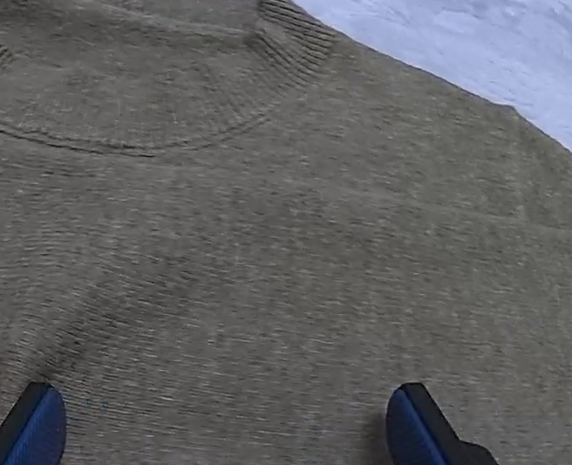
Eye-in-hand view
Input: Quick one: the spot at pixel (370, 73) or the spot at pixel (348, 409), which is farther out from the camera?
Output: The spot at pixel (370, 73)
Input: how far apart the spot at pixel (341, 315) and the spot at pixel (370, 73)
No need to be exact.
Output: 10cm
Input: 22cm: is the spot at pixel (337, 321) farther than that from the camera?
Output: No
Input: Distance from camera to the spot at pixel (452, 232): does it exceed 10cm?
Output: Yes
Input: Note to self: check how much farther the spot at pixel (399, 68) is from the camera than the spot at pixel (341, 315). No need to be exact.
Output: 6cm
